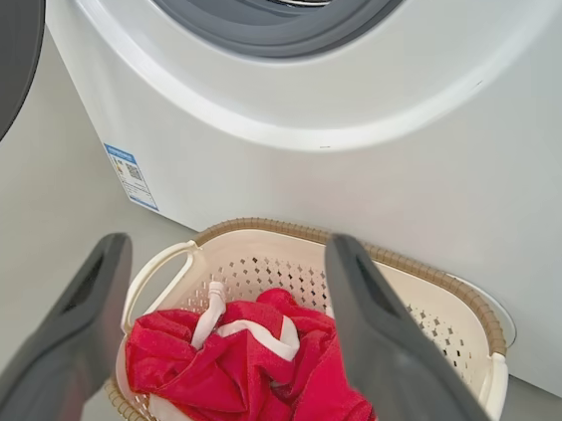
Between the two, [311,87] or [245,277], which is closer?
[311,87]

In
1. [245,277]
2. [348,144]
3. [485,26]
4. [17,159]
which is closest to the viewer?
[485,26]

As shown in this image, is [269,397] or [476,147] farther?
[269,397]

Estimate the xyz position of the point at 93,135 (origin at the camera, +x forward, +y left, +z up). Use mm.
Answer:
(933, 377, 150)

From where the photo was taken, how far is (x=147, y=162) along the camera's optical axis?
0.63 meters

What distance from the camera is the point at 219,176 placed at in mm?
544

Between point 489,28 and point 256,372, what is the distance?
12.33 inches

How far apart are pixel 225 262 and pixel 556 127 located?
0.33 meters

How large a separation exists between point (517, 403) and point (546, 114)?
1.005ft

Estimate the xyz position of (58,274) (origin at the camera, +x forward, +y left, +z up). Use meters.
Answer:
(0.685, 0.324, -0.095)

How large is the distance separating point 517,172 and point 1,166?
0.92 meters

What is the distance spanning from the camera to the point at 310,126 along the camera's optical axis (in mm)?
431

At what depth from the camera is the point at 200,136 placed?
0.51 meters

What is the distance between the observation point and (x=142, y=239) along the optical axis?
707 millimetres

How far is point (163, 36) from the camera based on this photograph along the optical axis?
464 mm

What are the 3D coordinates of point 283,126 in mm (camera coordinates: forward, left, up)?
(450, -2, 78)

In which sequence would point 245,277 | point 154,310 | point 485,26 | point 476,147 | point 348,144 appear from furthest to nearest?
point 245,277, point 154,310, point 348,144, point 476,147, point 485,26

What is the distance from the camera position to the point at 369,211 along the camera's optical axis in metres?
0.44

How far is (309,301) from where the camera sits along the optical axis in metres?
0.54

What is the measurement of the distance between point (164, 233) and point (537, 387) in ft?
1.58

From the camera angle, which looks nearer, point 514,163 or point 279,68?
point 514,163

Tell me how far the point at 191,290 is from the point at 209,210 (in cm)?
14.4

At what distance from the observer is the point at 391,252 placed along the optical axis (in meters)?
0.46
